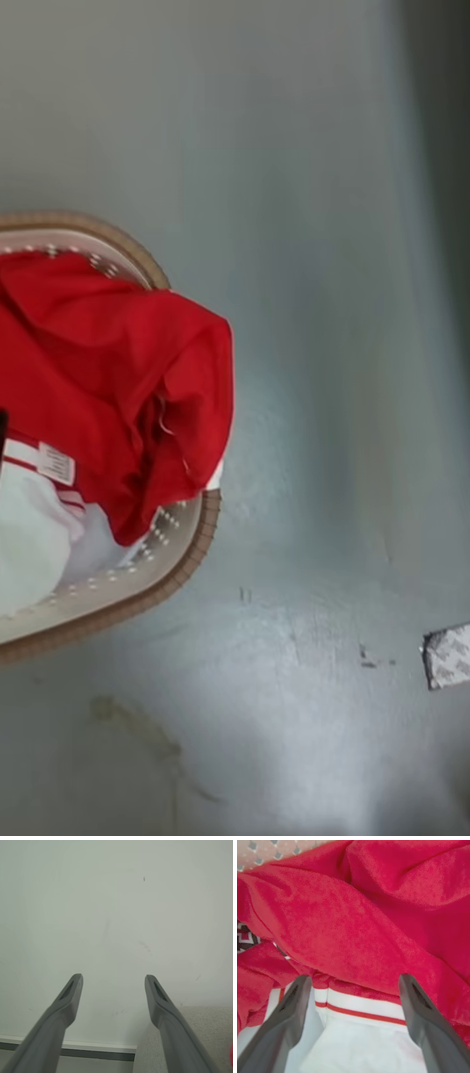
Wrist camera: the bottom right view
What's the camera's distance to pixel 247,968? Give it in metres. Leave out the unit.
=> 0.156
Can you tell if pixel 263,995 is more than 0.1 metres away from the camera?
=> yes
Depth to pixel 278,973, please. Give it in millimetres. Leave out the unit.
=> 155
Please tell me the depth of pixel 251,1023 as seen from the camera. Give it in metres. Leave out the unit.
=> 0.159
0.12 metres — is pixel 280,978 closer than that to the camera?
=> no
